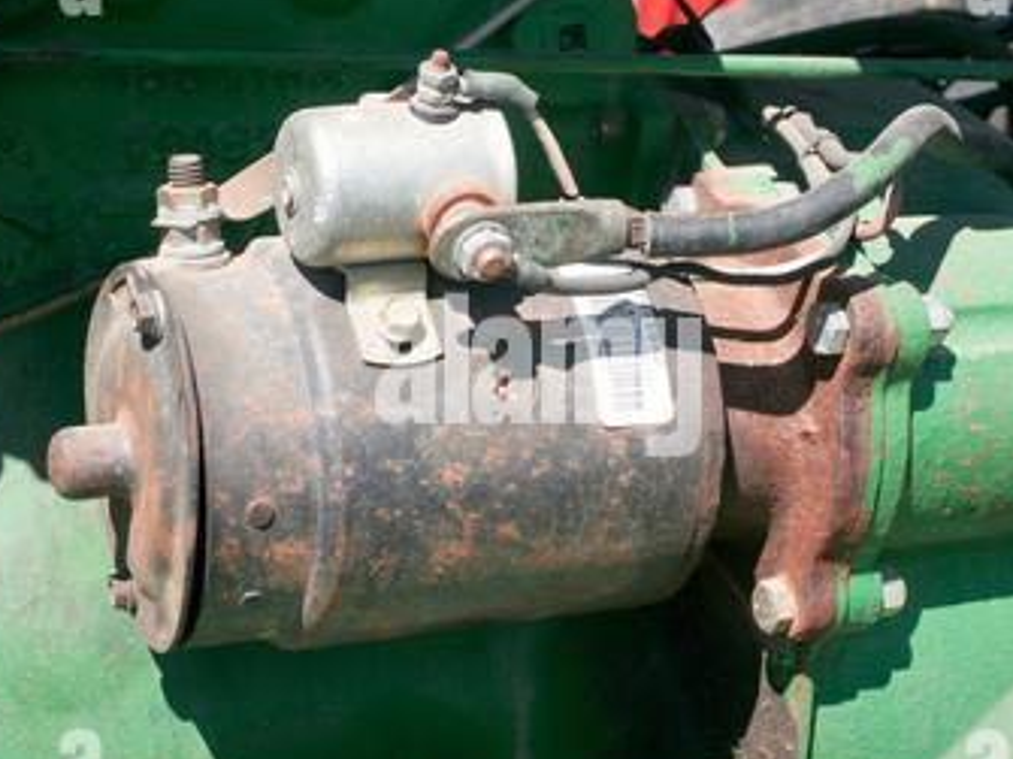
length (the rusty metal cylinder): 18.6 cm.
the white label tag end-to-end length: 3.9 cm.
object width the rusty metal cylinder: 10.1 cm.
